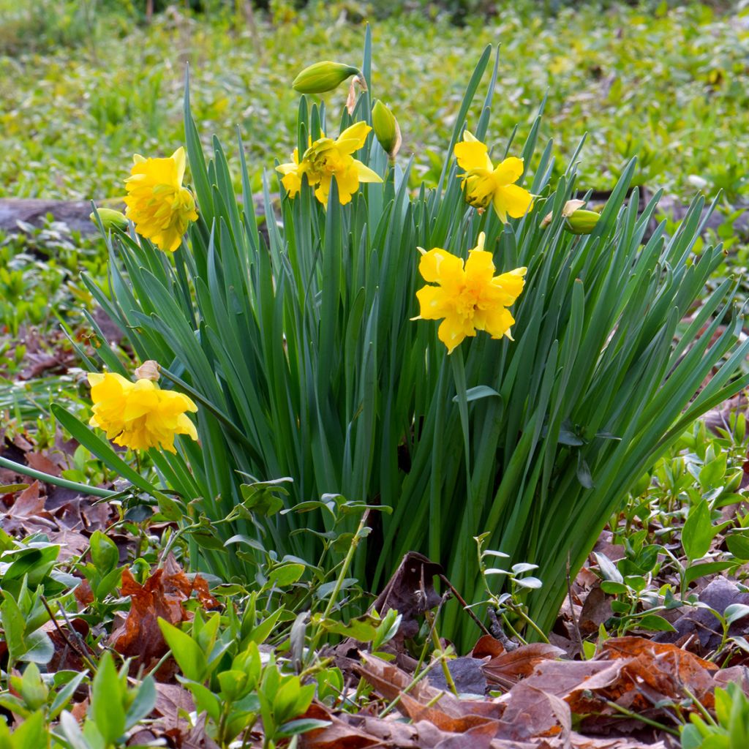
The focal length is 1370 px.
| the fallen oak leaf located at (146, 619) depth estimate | 918 millimetres. |
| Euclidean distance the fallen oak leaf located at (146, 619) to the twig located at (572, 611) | 297 millimetres. |
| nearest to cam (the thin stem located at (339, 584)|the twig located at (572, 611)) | The thin stem. |
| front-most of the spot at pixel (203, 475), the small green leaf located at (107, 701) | The small green leaf located at (107, 701). |
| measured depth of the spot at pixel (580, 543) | 1019 millimetres. |
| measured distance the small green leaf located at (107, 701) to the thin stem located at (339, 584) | 173 millimetres. |
